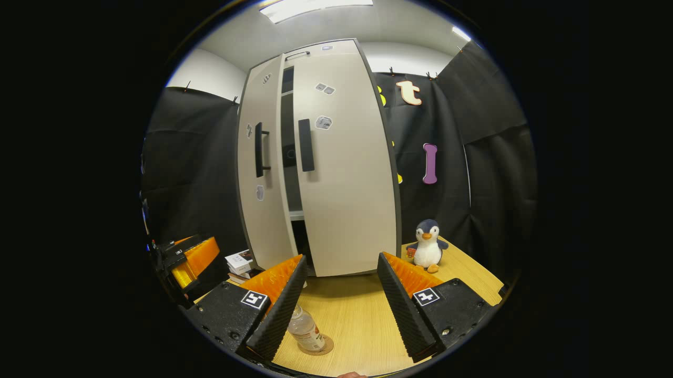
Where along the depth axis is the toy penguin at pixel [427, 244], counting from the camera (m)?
0.498 meters
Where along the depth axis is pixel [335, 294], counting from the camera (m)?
0.453 meters
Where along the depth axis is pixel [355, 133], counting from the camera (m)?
0.376 meters
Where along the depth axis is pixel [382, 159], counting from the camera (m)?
0.385 meters
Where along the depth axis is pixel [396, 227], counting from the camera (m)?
0.403 meters
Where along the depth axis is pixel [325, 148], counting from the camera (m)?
0.378 meters
